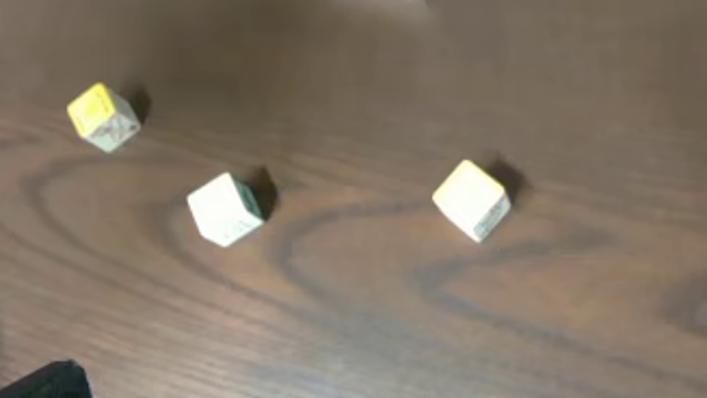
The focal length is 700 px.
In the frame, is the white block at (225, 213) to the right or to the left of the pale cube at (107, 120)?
right
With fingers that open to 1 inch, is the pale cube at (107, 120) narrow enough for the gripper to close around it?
No
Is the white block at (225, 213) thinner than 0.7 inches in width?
No
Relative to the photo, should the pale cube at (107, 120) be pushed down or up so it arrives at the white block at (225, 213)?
down
